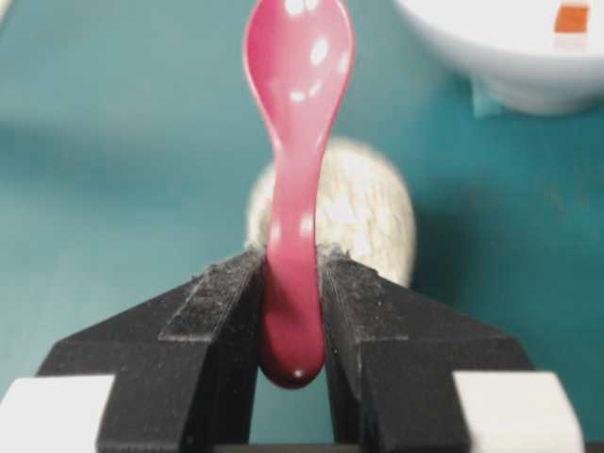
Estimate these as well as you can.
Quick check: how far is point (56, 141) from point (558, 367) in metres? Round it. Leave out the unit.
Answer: 0.28
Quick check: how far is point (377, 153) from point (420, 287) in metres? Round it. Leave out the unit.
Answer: 0.07
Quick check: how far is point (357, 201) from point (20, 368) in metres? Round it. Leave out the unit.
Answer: 0.16
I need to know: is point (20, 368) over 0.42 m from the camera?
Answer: no
